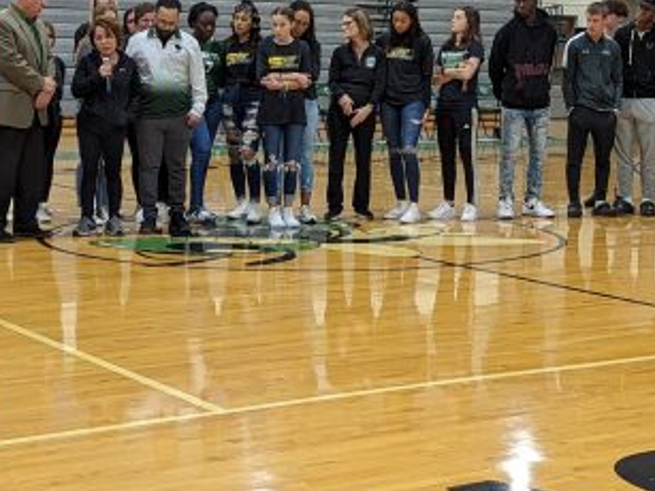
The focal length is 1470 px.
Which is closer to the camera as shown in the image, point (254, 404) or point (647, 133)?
point (254, 404)

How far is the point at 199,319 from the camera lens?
632 centimetres

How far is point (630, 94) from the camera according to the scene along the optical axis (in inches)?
413

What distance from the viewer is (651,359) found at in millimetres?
5532

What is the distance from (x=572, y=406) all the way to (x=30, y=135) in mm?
4790

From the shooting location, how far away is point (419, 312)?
21.4ft

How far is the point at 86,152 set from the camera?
9105 millimetres

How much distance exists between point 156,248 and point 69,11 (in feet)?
44.2

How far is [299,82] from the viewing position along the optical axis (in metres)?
9.21

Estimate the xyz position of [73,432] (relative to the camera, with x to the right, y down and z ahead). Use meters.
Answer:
(-0.76, 0.56, 4.51)

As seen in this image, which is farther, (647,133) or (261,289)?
(647,133)

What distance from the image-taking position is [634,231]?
31.3 feet

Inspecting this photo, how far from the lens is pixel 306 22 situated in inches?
369

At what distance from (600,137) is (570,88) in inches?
16.1

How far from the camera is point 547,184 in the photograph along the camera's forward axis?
1287 centimetres

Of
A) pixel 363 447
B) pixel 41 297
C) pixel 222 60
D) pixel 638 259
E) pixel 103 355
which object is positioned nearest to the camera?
pixel 363 447

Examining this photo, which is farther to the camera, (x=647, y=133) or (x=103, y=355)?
(x=647, y=133)

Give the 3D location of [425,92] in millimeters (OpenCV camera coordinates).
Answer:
(663, -1032, 9876)

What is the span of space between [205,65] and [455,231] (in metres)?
2.00

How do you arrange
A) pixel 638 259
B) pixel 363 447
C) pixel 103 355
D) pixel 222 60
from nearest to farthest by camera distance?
1. pixel 363 447
2. pixel 103 355
3. pixel 638 259
4. pixel 222 60

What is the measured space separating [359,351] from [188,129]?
366 cm

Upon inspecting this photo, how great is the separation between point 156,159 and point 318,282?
2.11 metres

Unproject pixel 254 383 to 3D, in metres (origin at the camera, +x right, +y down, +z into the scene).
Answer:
(-0.25, 0.47, 5.14)
